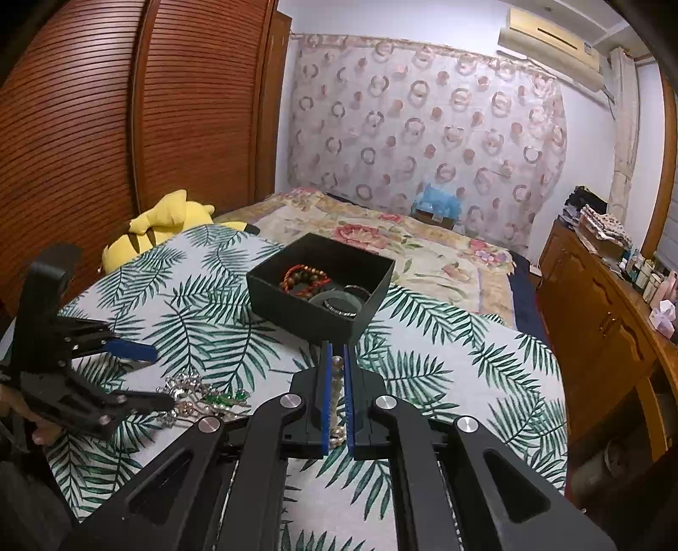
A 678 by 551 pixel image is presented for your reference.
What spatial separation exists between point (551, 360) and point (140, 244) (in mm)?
945

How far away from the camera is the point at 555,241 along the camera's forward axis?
1466mm

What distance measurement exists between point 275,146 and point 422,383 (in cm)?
242.3

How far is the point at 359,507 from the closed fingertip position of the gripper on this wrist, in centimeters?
13.0

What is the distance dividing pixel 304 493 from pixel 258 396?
0.324ft

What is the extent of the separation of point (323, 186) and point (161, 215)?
1.788 m

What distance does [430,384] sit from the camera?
0.242m

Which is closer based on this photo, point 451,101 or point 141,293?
point 141,293

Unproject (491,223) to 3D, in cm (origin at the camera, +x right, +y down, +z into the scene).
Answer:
(121.1, -49.7, 176.4)

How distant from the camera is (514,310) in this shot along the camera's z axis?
33.20 inches

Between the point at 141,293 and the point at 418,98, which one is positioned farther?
the point at 418,98

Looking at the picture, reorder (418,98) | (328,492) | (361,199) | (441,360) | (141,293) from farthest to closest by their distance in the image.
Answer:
(361,199) → (418,98) → (141,293) → (441,360) → (328,492)

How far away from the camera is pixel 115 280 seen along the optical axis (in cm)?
31.3

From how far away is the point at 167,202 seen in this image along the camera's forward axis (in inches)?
25.14

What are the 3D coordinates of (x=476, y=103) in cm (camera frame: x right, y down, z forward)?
(102.8, -136.1, 138.2)

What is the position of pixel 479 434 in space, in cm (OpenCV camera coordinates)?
(4.1, 4.3, 5.9)

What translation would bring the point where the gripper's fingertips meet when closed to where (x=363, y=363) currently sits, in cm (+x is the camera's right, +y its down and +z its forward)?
(2.5, 4.3, 13.0)

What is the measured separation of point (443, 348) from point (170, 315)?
336mm

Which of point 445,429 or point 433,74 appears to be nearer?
point 445,429

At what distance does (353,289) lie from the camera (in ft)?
1.122

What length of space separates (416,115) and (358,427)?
84.54 inches

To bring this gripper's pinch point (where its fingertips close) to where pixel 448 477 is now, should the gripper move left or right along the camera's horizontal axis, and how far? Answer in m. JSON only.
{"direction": "right", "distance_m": 0.032}

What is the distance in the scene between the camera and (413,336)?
29.5 cm

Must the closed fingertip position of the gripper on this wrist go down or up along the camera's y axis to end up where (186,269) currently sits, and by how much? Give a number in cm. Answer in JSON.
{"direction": "up", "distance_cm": 6.3}

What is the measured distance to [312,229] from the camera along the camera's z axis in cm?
119.5

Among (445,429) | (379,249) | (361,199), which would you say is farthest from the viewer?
(361,199)

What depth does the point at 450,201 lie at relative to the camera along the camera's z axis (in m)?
1.780
